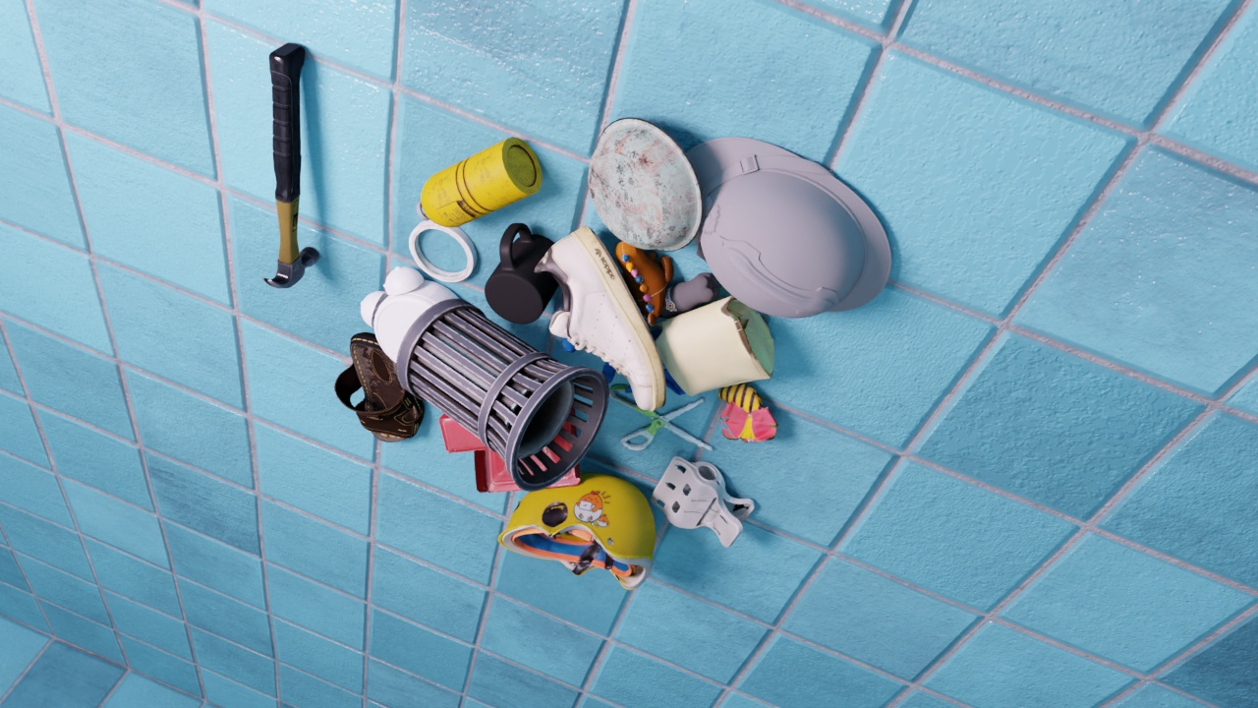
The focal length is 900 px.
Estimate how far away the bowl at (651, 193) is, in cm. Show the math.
Edges: (643, 120), (643, 249)
Actual span: about 14.2 cm
Apparent span = 249 - 120 = 129 px
Depth = focal length * actual span / apparent span = 900 * 14.2 / 129 = 99.1 cm
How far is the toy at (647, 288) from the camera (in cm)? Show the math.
Edges: (618, 242), (655, 324)
Actual span: about 10.6 cm
Apparent span = sqrt((655 - 618)^2 + (324 - 242)^2) = 90 px
Depth = focal length * actual span / apparent span = 900 * 10.6 / 90 = 106.0 cm
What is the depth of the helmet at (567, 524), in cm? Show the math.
Edges: (508, 519), (652, 567)
Actual span: about 23.1 cm
Apparent span = sqrt((652 - 508)^2 + (567 - 519)^2) = 152 px
Depth = focal length * actual span / apparent span = 900 * 23.1 / 152 = 136.8 cm
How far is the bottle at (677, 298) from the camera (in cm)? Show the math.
Edges: (642, 310), (718, 283)
Actual span: about 10.0 cm
Apparent span = sqrt((718 - 642)^2 + (310 - 283)^2) = 81 px
Depth = focal length * actual span / apparent span = 900 * 10.0 / 81 = 111.1 cm
